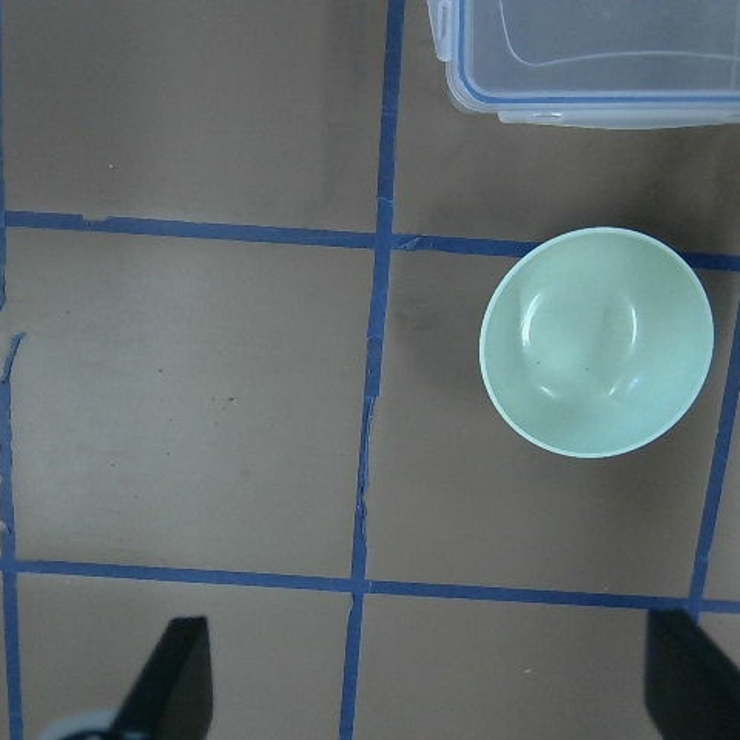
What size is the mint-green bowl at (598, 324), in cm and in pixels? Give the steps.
Real size: about 13.3 cm
Opposite edges: (480, 343), (713, 343)
Size in pixels = 713 - 480 = 233 px
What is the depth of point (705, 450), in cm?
48.6
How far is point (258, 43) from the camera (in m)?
0.435
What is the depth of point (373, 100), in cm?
44.1
